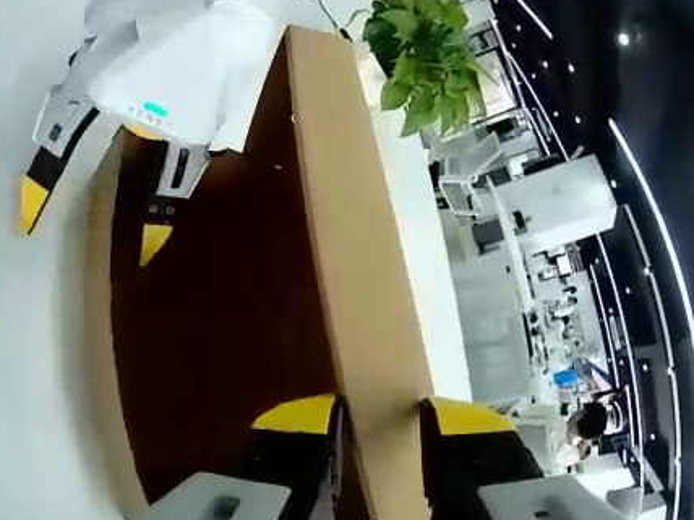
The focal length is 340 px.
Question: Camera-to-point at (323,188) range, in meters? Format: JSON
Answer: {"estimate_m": 0.15}

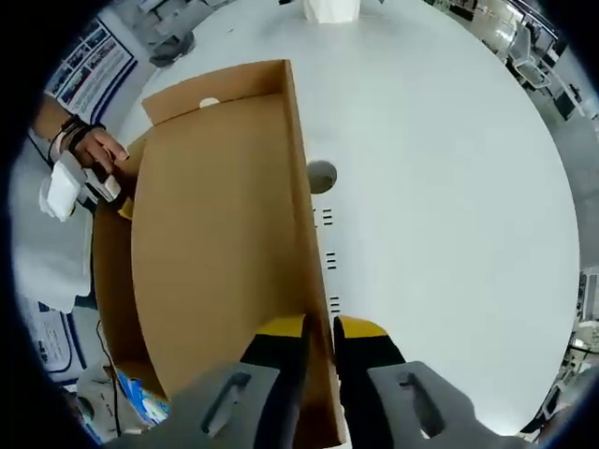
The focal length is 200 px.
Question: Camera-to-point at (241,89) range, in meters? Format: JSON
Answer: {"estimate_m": 0.17}

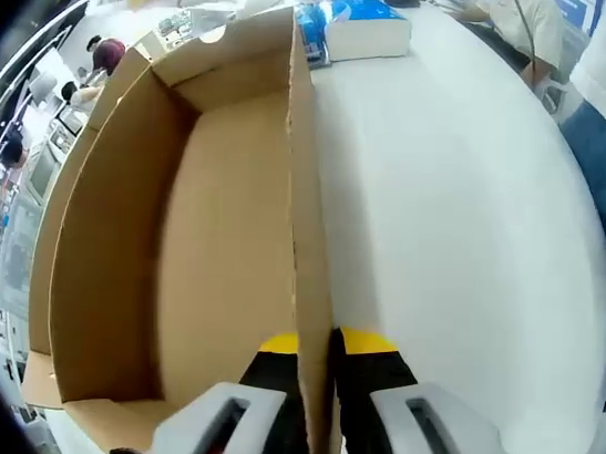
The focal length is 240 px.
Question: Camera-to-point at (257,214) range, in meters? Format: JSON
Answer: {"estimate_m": 0.15}

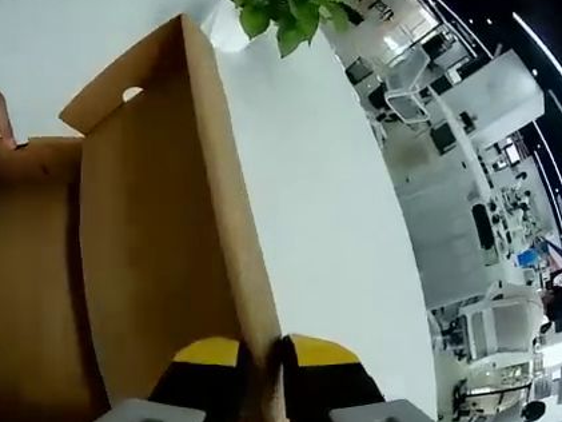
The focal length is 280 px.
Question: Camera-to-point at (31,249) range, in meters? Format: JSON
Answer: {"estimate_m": 0.21}

